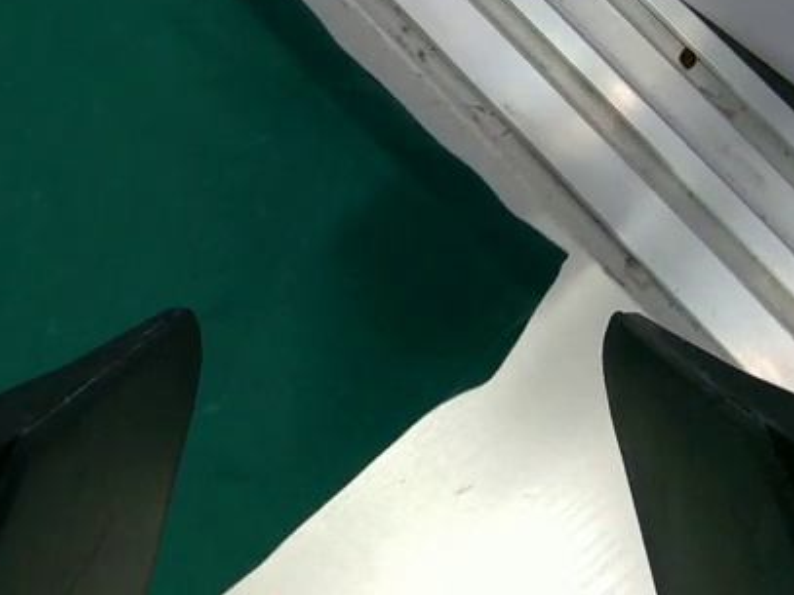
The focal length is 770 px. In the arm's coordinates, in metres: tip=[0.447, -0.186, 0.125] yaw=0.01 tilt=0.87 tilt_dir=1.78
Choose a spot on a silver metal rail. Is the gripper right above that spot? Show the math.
Silver metal rail: at (562, 145)
Where the gripper would land: (428, 290)
Offset right in the image ≈ 0.031 m
Offset up in the image ≈ 0.042 m
Image right, in the arm's axes = (cos(yaw), sin(yaw)) = (cos(0.01), sin(0.01)) = (1.000, 0.010)
Image up, in the arm's axes = (-sin(yaw), cos(yaw)) = (-0.010, 1.000)
Move = offset right × image right + offset up × image up = 0.031 × (1.000, 0.010) + 0.042 × (-0.010, 1.000) = (0.031, 0.042) m
Goal = tip + move = (0.447, -0.186) + (0.031, 0.042) = (0.478, -0.144) m
Distance to move = √(0.031² + 0.042²) = 0.052 m
Lined up (within 0.02 m)? 0.052 ≥ 0.02, so no
